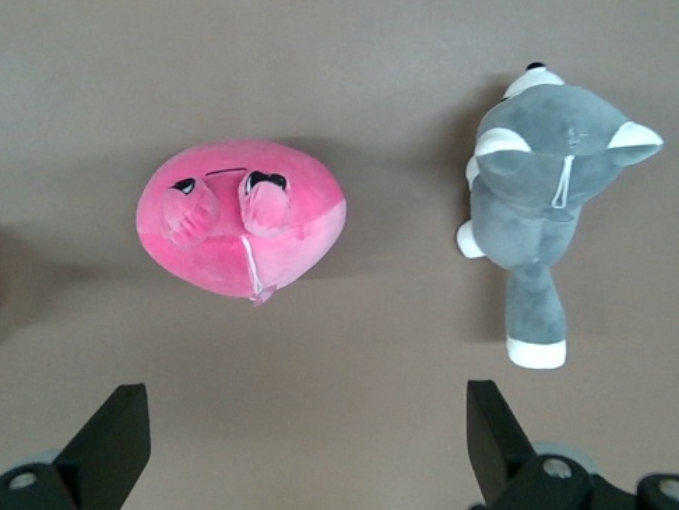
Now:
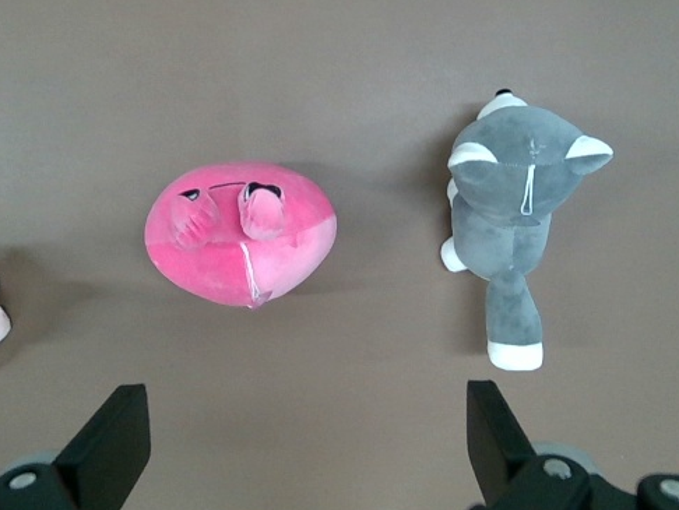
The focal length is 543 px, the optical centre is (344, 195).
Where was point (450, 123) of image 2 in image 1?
[472, 96]
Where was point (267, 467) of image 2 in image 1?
[271, 452]
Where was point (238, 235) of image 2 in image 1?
[238, 229]
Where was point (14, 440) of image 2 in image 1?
[9, 423]
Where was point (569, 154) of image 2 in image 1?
[611, 143]
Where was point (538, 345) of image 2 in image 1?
[562, 343]
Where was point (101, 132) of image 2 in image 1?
[86, 102]
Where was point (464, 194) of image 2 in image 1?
[489, 183]
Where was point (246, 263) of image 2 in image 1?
[248, 258]
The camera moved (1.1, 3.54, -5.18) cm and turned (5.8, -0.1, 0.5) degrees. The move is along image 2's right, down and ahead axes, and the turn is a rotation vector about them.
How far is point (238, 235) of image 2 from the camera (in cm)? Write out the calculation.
In image 1: (238, 229)
Lens distortion: small
Without the rotation = (238, 229) rotated by (-5.8, 0.1, -0.5) degrees = (238, 286)
Shift in y = 286 − 235 = 51 px
Pixels from centre = 286 − 195 = 91 px
Depth = (focal length × move down − pixels from centre × move ahead) ÷ shift = (543 × 3.54 − 91 × (-5.18)) ÷ 51 = (1922.22 − (-471.38)) ÷ 51 = 2393.6 ÷ 51 = 46.9 cm
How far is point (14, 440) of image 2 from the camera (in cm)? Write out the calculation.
In image 1: (9, 423)
Lens distortion: small
Without the rotation = (9, 423) rotated by (-5.8, 0.1, -0.5) degrees = (-4, 494)
Shift in y = 494 − 440 = 54 px
Pixels from centre = 494 − 195 = 299 px
Depth = (focal length × move down − pixels from centre × move ahead) ÷ shift = (543 × 3.54 − 299 × (-5.18)) ÷ 54 = (1922.22 − (-1548.82)) ÷ 54 = 3471.04 ÷ 54 = 64.3 cm
